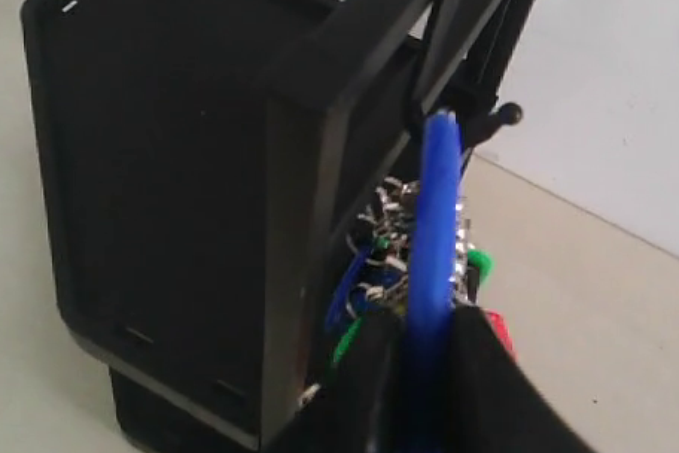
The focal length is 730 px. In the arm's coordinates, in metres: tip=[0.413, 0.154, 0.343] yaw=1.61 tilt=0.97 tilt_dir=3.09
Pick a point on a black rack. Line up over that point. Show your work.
Black rack: at (225, 109)
Where the gripper would land: (426, 359)
Error right in the image ≈ -0.075 m
Error up in the image ≈ 0.194 m
Image right, in the arm's axes = (cos(yaw), sin(yaw)) = (cos(1.61), sin(1.61)) = (-0.039, 0.999)
Image up, in the arm's axes = (-sin(yaw), cos(yaw)) = (-0.999, -0.039)
Move = error right · image right + error up · image up = -0.075 · (-0.039, 0.999) + 0.194 · (-0.999, -0.039) = (-0.191, -0.082) m
New position = tip + move = (0.413, 0.154) + (-0.191, -0.082) = (0.222, 0.072) m
Distance to move = √((-0.191)² + (-0.082)²) = 0.208 m
Lined up before moving (within 0.02 m)? 0.208 ≥ 0.02, so no
